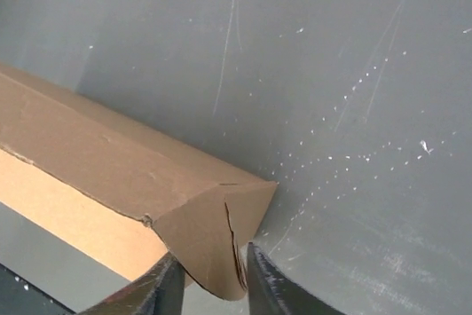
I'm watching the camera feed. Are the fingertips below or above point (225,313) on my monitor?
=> above
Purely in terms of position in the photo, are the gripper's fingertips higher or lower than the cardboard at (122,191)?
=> lower
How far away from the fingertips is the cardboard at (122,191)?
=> roughly 4.7 cm
